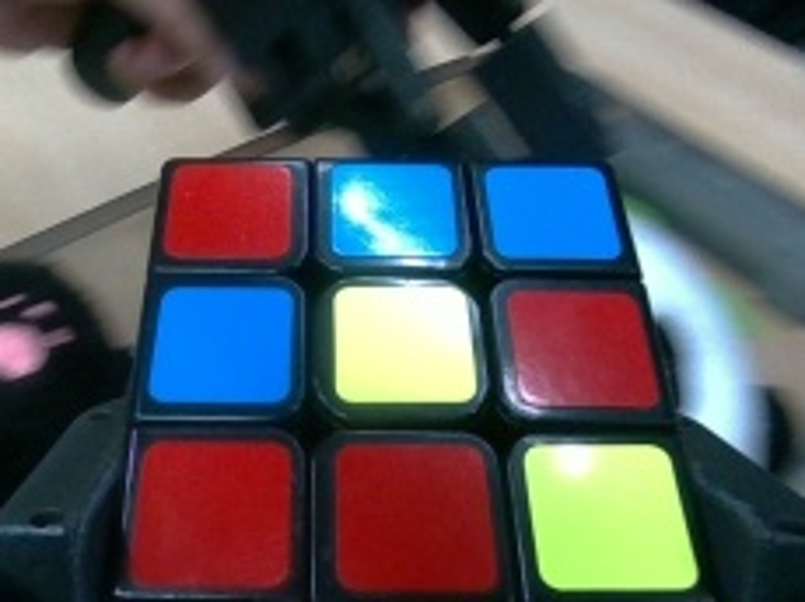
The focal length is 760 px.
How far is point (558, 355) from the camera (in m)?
0.08
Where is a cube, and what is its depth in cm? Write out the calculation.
Pixel: (404, 365)
Edge pixels: (134, 434), (673, 434)
Apparent size = 673 - 134 = 539 px
True size ≈ 5.3 cm
Distance = focal length · true size / apparent size = 760 · 5.3 / 539 = 7.5 cm
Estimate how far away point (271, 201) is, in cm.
8.8
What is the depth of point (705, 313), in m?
0.21
